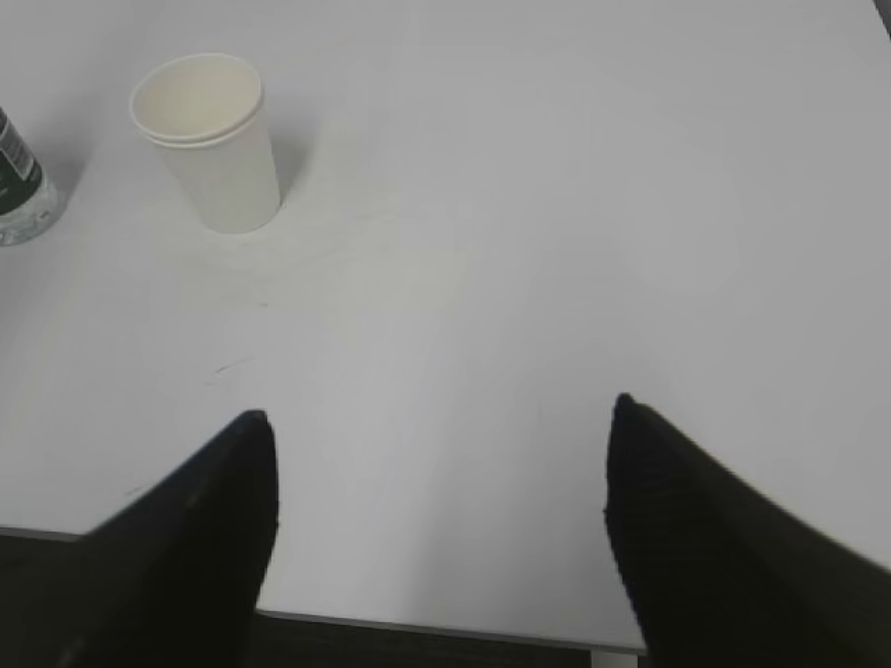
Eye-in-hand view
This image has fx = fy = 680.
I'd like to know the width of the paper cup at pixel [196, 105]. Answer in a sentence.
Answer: It measures about 2.3 inches.
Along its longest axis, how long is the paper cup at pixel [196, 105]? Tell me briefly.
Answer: Roughly 4.1 inches.
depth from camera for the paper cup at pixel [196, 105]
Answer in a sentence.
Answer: I'd estimate 16.0 inches.
